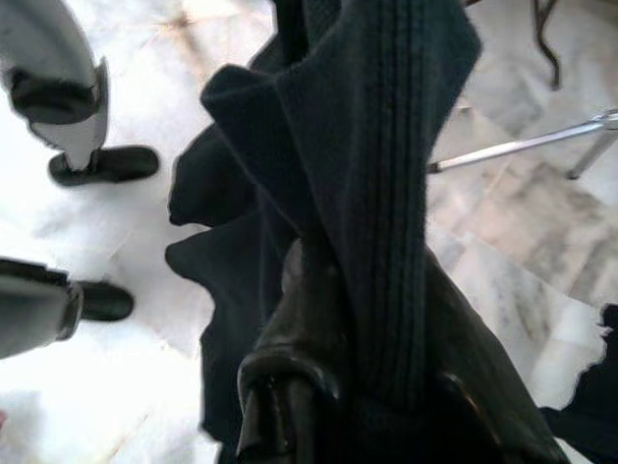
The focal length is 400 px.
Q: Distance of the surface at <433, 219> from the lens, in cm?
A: 96.7 centimetres.
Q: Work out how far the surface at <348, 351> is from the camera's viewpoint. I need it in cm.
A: 6.0 centimetres.
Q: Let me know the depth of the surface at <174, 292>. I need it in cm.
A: 78.1 centimetres.
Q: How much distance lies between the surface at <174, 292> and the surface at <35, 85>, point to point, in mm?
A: 475 millimetres.
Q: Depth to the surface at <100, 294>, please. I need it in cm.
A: 72.1 centimetres.
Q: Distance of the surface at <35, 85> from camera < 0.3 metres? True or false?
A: False.
